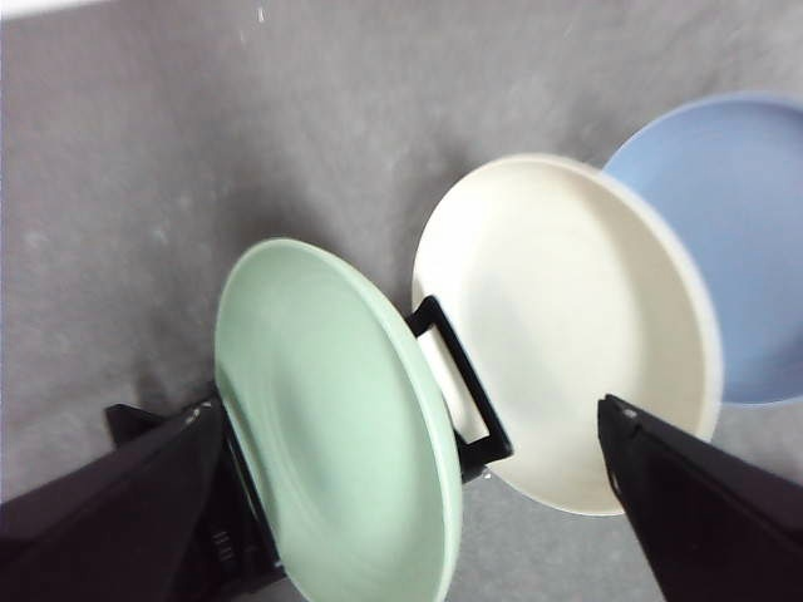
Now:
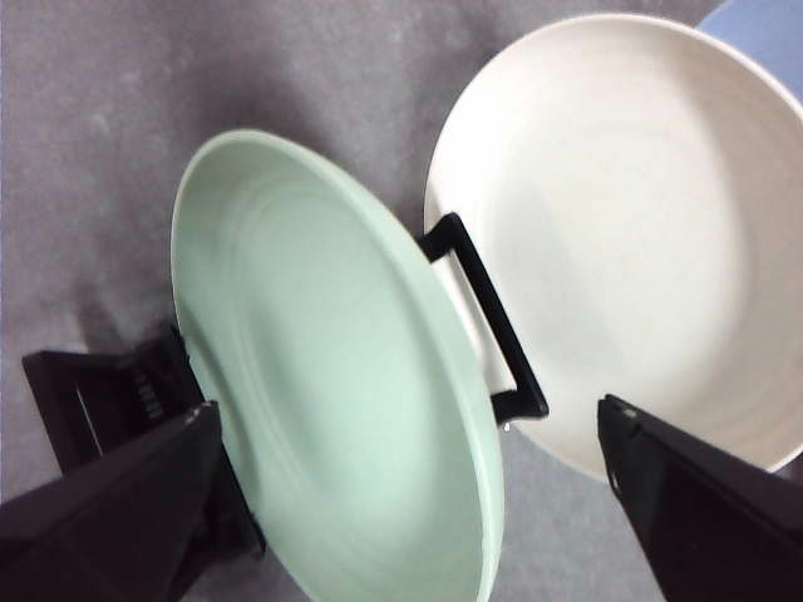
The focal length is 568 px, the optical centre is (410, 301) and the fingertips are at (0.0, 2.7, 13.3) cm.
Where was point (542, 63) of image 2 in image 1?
[494, 188]
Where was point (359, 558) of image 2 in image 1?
[360, 576]
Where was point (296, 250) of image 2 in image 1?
[314, 323]
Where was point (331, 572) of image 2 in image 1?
[338, 592]
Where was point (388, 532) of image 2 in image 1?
[381, 548]
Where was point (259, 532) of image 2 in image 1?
[279, 563]
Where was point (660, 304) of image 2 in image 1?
[592, 363]
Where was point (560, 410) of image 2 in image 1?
[527, 455]
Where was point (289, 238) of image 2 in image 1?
[308, 315]
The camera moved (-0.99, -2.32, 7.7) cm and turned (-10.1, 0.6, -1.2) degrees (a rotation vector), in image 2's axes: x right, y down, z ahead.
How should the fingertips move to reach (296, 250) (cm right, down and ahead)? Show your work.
In image 1: (314, 323)
Lens distortion: small
With the camera's turn undone = (314, 323) rotated by (10.1, -0.6, 1.2) degrees = (308, 220)
Shift in y = 220 - 250 = -30 px
Pixels from centre = 220 - 301 = -81 px
Depth = (focal length * move down - pixels from centre * move ahead) / shift = (568 * (-2.32) - (-81) * 7.7) / (-30) = (-1317.76 - (-623.7)) / (-30) = -694.06 / (-30) = 23.1 cm
Right of the camera = (x - centre x) * depth / focal length = (296 - 410) * 23.1 / 568 = -4.6 cm
Down from the camera = (y - centre y) * depth / focal length = (250 - 301) * 23.1 / 568 = -2.1 cm
Offset = (right, down, depth) - fingertips = (-4.6, -2.1, 23.1) - (0.0, 2.7, 13.3) = (-4.6, -4.8, 9.8) cm
Is that point where the fingertips would close? no
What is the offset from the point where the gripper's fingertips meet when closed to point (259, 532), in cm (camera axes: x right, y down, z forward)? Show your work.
In image 1: (279, 563)
Lens distortion: small
With the camera's turn undone = (279, 563) rotated by (10.1, -0.6, 1.2) degrees = (277, 447)
Shift in y = 447 - 532 = -85 px
Pixels from centre = 447 - 301 = 146 px
Depth = (focal length * move down - pixels from centre * move ahead) / shift = (568 * (-2.32) - 146 * 7.7) / (-85) = (-1317.76 - 1124.2) / (-85) = -2441.96 / (-85) = 28.7 cm
Right of the camera = (x - centre x) * depth / focal length = (259 - 410) * 28.7 / 568 = -7.6 cm
Down from the camera = (y - centre y) * depth / focal length = (532 - 301) * 28.7 / 568 = 11.7 cm
Offset = (right, down, depth) - fingertips = (-7.6, 11.7, 28.7) - (0.0, 2.7, 13.3) = (-7.6, 9.0, 15.4) cm
Is that point where the fingertips would close? no
